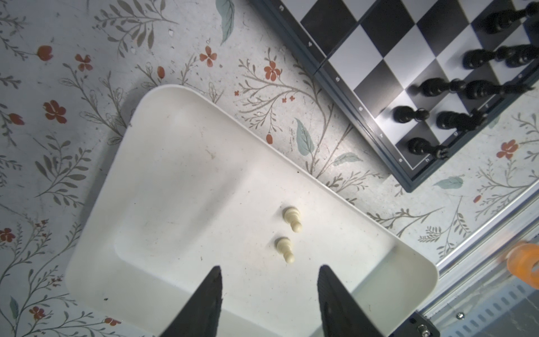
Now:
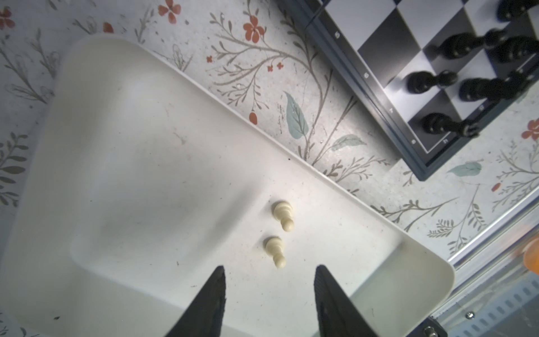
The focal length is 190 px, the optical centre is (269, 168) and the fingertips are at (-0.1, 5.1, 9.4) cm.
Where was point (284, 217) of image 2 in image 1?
[293, 220]
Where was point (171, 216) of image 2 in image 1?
[199, 217]
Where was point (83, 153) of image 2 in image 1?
[137, 166]
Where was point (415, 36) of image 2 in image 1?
[398, 80]
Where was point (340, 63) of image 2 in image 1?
[339, 100]
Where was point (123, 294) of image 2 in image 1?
[155, 284]
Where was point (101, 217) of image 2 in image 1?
[142, 217]
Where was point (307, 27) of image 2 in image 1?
[314, 74]
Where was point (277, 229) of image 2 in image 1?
[286, 230]
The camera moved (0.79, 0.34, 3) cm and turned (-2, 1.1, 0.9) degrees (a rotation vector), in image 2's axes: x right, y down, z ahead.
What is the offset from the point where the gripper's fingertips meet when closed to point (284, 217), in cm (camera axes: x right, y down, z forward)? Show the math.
Same point in image 1: (293, 220)
Lens distortion: small
With the camera's turn undone = (293, 220) rotated by (2, -1.1, -0.9) degrees = (290, 212)
Parallax in x = 290 − 284 = 6 px, too small to triangulate
Depth by eye ≈ 13.9 cm
Right of the camera ≈ 1.1 cm
Down from the camera ≈ 3.3 cm
From the fingertips = (right, down, depth) − fingertips = (1.1, 3.3, 13.9) − (-0.1, 5.1, 9.4) = (1.2, -1.8, 4.5) cm
Between the fingers? no
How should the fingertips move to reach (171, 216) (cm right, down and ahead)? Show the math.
Same point in image 1: (199, 217)
Lens distortion: small
With the camera's turn undone = (199, 217) rotated by (2, -1.1, -0.9) degrees = (196, 211)
Parallax in x = 196 − 171 = 25 px
Pixels from centre = 196 − 269 = -73 px
Depth = (focal length × move right − pixels from centre × move ahead) ÷ parallax = (190 × 0.79 − (-73) × 3) ÷ 25 = (150.1 − (-219)) ÷ 25 = 369.1 ÷ 25 = 14.8 cm
Right of the camera ≈ -7.7 cm
Down from the camera ≈ 3.5 cm
From the fingertips = (right, down, depth) − fingertips = (-7.7, 3.5, 14.8) − (-0.1, 5.1, 9.4) = (-7.6, -1.6, 5.4) cm
Between the fingers? no
